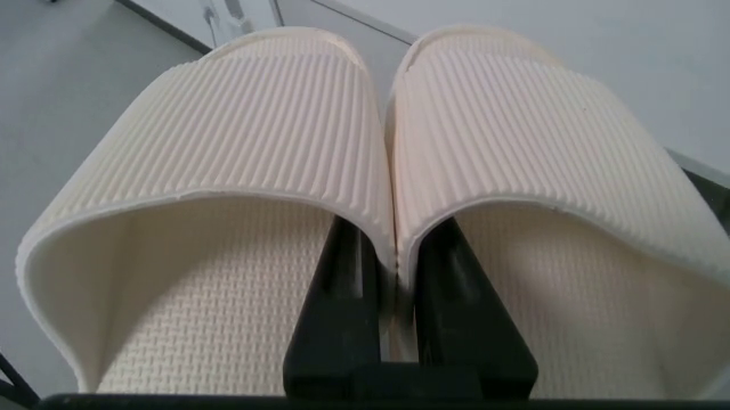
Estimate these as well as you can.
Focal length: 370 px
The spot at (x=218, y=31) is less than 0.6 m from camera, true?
Yep.
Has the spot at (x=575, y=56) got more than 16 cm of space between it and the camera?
Yep.
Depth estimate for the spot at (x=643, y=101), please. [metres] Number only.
0.301
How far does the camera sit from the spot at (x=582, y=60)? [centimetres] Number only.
33.1
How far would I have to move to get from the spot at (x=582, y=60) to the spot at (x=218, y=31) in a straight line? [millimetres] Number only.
386
